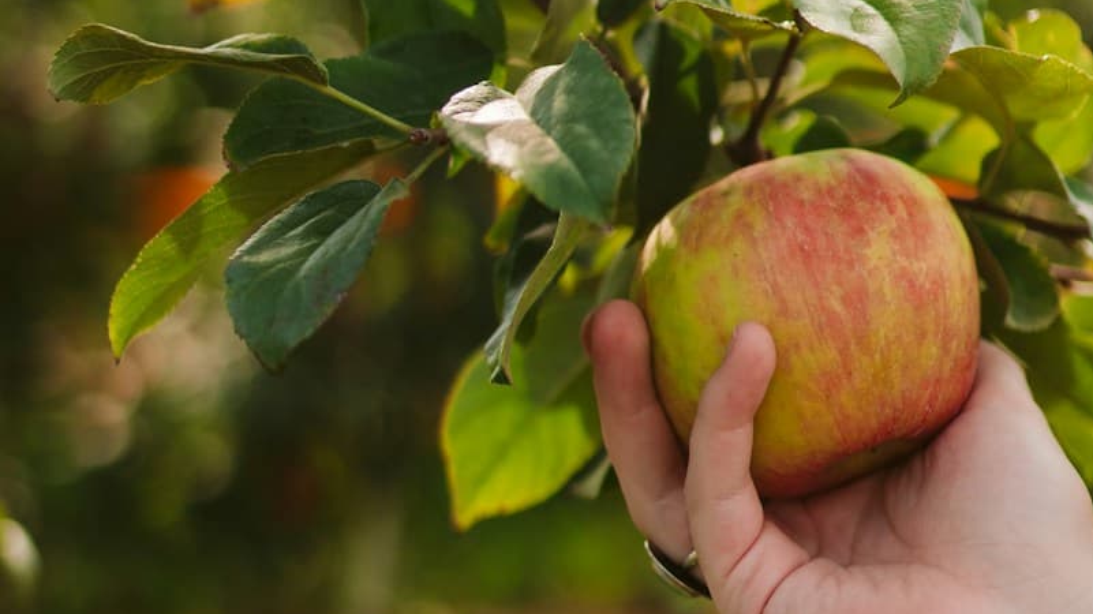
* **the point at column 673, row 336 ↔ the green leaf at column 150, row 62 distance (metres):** 0.133
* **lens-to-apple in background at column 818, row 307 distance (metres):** 0.567
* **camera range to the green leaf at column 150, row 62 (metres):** 0.533
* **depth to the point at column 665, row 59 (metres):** 0.586
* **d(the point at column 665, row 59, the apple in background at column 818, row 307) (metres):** 0.072
